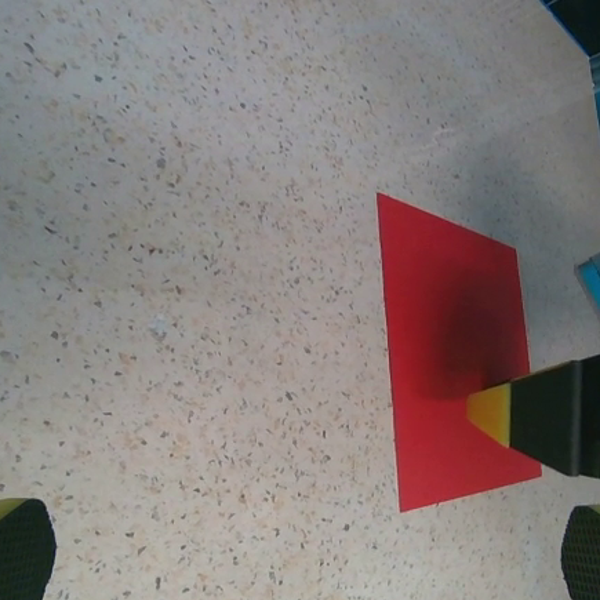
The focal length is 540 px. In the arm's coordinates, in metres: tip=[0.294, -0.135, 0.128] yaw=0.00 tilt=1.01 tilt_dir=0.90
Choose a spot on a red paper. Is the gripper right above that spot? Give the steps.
Red paper: pixel (454, 300)
Spot straight below the gripper: (53, 496)
Offset right in the picture ≈ 0.256 m
Offset up in the picture ≈ 0.125 m
Picture right, in the arm's axes = (cos(yaw), sin(yaw)) = (cos(0.00), sin(0.00)) = (1.000, 0.000)
Picture up, in the arm's axes = (-sin(yaw), cos(yaw)) = (0.000, 1.000)
Move = offset right * picture right + offset up * picture up = 0.256 * (1.000, 0.000) + 0.125 * (0.000, 1.000) = (0.256, 0.125) m
New position = tip + move = (0.294, -0.135) + (0.256, 0.125) = (0.550, -0.010) m
Length of the move = sqrt(0.256^2 + 0.125^2) = 0.285 m
Lined up (within 0.02 m)? 0.285 >= 0.02, so no
